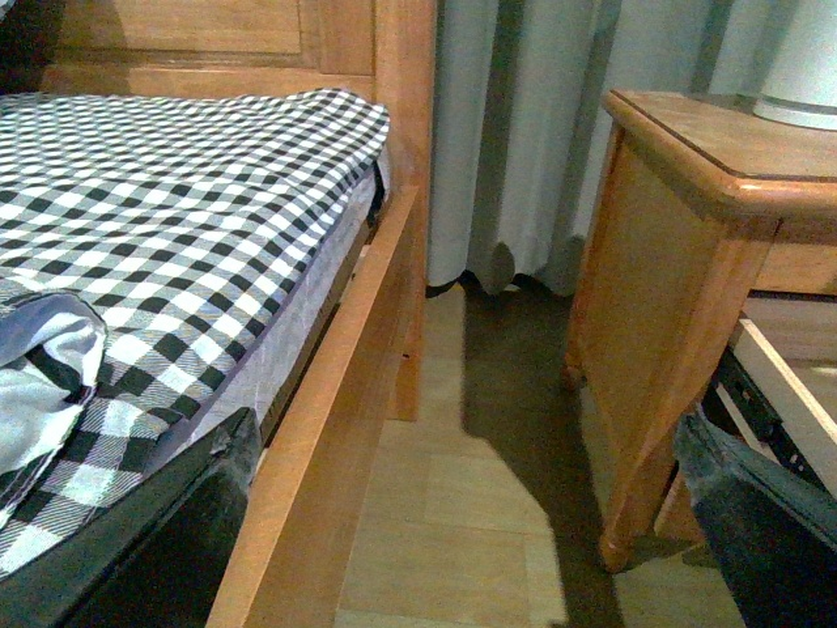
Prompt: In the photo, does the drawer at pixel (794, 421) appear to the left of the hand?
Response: no

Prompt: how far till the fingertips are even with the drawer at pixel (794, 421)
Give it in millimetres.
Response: 187 millimetres

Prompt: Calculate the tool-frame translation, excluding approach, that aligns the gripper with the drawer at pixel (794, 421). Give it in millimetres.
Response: right by 242 millimetres and down by 160 millimetres

